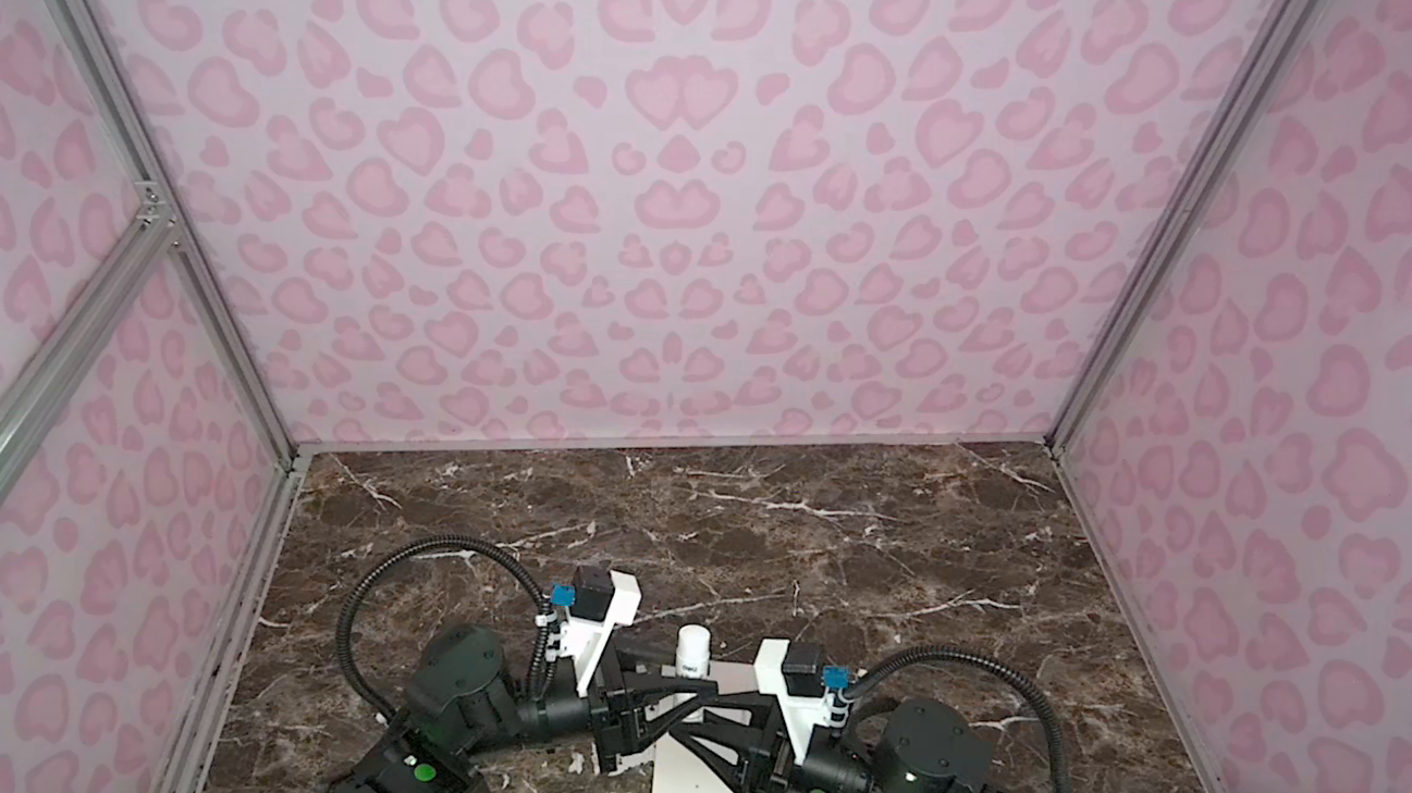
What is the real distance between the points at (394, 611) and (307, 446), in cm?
37.9
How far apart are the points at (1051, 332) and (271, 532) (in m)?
1.132
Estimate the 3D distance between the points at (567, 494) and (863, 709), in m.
0.641
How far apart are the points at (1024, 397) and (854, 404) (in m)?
0.251
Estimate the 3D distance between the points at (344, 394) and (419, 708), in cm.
76.7
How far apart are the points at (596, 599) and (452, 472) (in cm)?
67.1
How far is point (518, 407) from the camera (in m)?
1.221
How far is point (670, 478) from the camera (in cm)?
119.5
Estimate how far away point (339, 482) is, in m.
1.197
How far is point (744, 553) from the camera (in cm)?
110.6
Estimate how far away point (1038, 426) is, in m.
1.254
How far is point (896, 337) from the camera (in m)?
1.131
